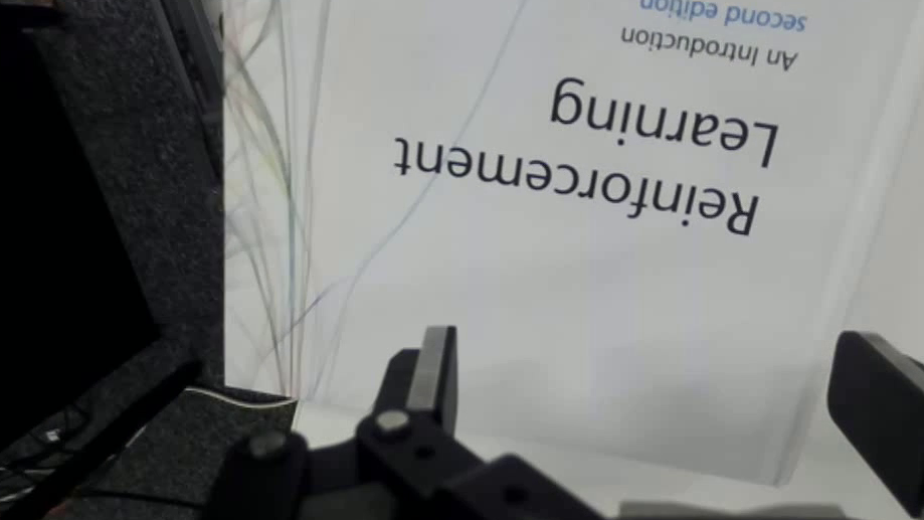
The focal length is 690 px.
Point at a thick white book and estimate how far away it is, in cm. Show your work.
Location: (571, 100)
Opposite edges: (225, 194), (884, 194)
Apparent size = 884 - 225 = 659 px
True size ≈ 18.4 cm
Distance = focal length · true size / apparent size = 690 · 18.4 / 659 = 19.3 cm
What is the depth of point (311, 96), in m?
0.19
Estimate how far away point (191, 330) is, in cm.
110.8
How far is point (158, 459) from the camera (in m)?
1.21
